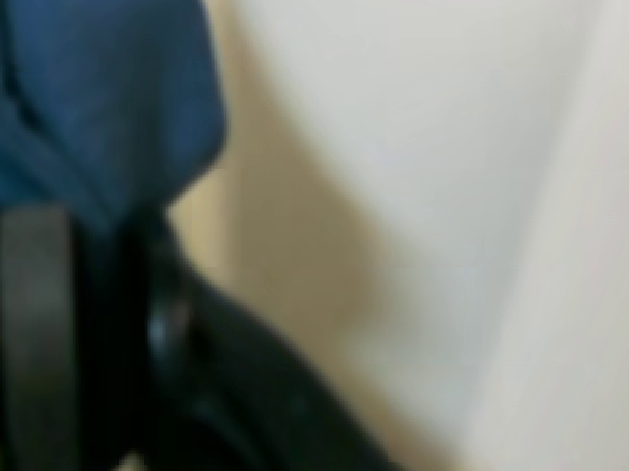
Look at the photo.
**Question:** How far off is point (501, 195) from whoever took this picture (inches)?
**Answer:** 8.8 inches.

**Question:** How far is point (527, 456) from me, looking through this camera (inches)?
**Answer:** 8.8 inches.

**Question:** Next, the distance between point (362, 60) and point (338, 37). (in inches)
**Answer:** 0.3 inches.

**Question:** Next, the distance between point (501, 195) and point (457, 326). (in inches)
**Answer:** 1.3 inches.

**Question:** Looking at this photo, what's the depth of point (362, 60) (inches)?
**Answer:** 8.1 inches.

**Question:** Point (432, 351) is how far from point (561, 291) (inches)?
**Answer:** 1.5 inches.

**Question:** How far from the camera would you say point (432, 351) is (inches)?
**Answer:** 8.3 inches.

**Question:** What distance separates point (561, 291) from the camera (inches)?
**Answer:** 9.1 inches.

